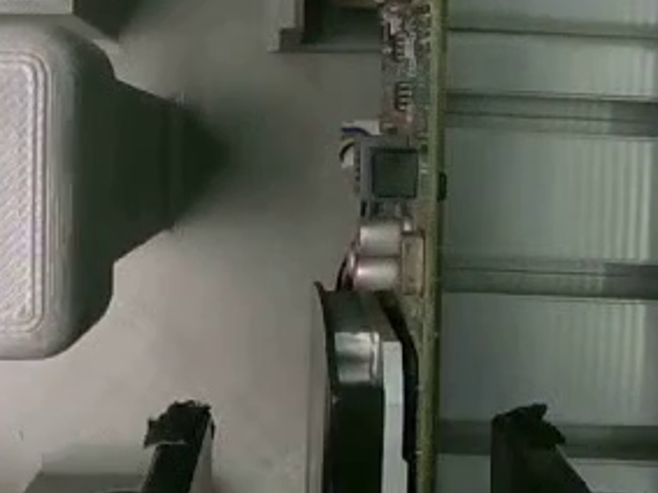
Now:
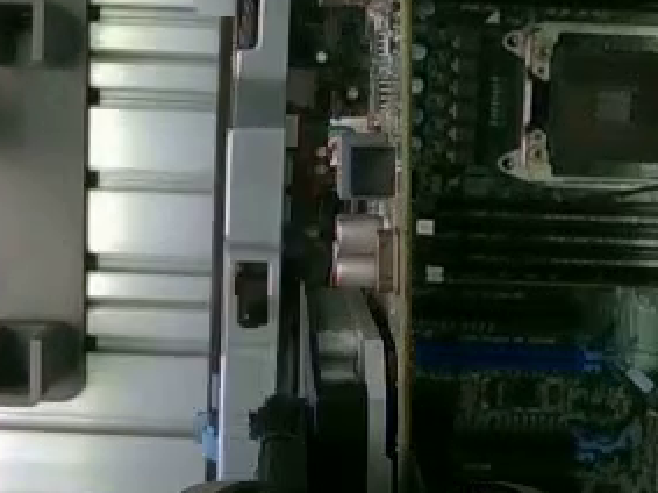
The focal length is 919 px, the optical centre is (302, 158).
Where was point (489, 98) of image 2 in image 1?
out of view
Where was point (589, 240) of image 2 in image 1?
out of view
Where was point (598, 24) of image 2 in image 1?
out of view
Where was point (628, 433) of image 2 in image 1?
out of view
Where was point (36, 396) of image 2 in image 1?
out of view
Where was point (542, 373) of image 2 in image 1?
out of view
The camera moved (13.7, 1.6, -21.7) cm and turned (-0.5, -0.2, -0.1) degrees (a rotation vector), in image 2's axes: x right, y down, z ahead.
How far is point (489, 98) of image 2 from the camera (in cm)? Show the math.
Match in image 1: out of view, so can't triangulate
Depth by eye ≈ 42.1 cm
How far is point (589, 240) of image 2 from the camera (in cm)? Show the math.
Match in image 1: out of view, so can't triangulate
Depth by eye ≈ 42.2 cm
